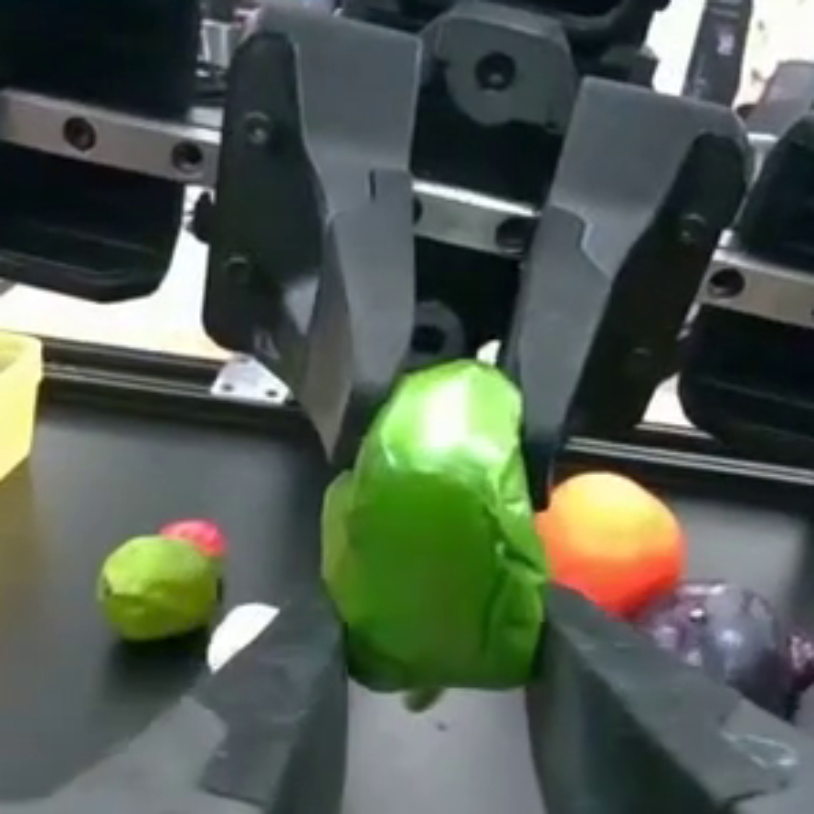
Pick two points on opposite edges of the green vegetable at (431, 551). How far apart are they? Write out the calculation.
Actual span ≈ 3.3 cm
Edge pixels: (404, 378), (453, 687)
Span in pixels = √((453 − 404)² + (687 − 378)²) = 313 px
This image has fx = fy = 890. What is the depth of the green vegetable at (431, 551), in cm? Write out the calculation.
Distance from the camera = focal length × actual span / span in pixels = 890 × 3.3 / 313 = 9.4 cm
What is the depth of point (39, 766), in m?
0.324
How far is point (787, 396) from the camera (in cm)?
18.2
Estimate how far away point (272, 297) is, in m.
0.155
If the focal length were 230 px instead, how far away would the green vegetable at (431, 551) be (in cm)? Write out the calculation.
Distance from the camera = focal length × actual span / span in pixels = 230 × 3.3 / 313 = 2.4 cm
